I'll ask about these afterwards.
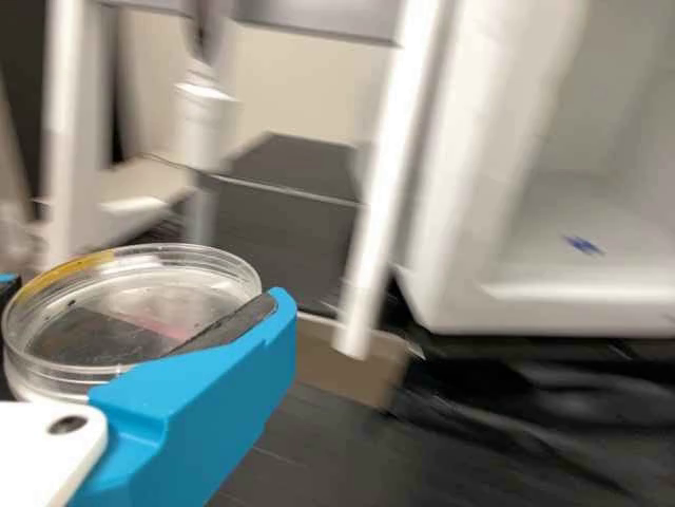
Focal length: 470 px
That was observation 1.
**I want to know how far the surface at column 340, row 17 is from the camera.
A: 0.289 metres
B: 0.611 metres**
A: 0.289 metres

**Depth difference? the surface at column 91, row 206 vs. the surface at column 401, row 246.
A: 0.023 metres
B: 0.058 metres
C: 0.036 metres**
B: 0.058 metres

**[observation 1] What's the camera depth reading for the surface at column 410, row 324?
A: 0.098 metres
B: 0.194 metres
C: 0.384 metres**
C: 0.384 metres

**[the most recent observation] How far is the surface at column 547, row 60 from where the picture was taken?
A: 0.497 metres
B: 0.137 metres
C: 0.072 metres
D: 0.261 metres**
D: 0.261 metres

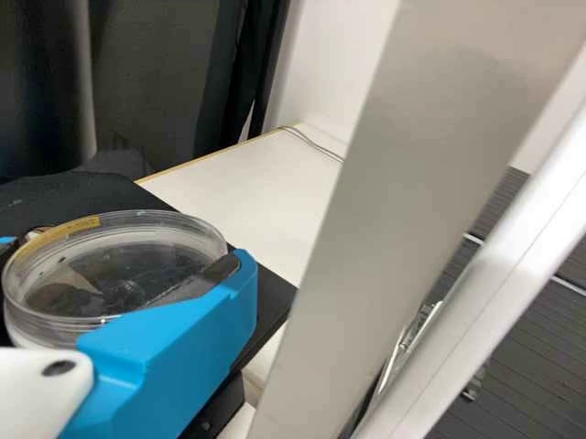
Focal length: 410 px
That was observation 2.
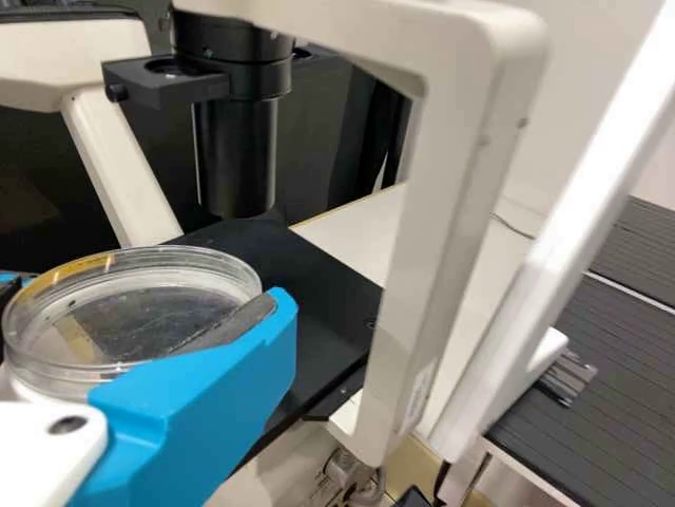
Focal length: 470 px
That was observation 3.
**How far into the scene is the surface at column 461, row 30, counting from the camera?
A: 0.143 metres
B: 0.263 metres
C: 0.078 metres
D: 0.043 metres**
A: 0.143 metres

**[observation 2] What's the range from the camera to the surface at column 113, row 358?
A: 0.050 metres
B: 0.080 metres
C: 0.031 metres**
B: 0.080 metres

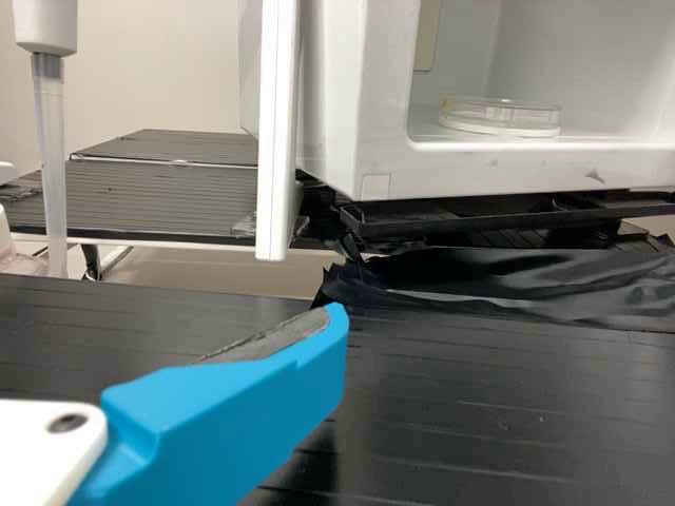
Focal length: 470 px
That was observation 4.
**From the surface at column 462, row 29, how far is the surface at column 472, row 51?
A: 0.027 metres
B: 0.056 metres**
A: 0.027 metres

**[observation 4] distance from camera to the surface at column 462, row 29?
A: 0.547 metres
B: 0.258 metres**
A: 0.547 metres

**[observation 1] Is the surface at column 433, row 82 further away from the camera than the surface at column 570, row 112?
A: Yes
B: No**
B: No

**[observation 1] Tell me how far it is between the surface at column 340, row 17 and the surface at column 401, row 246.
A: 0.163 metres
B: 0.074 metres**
A: 0.163 metres

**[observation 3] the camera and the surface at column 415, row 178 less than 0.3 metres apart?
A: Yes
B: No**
A: Yes

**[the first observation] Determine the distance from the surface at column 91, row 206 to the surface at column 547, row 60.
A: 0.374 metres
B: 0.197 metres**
A: 0.374 metres

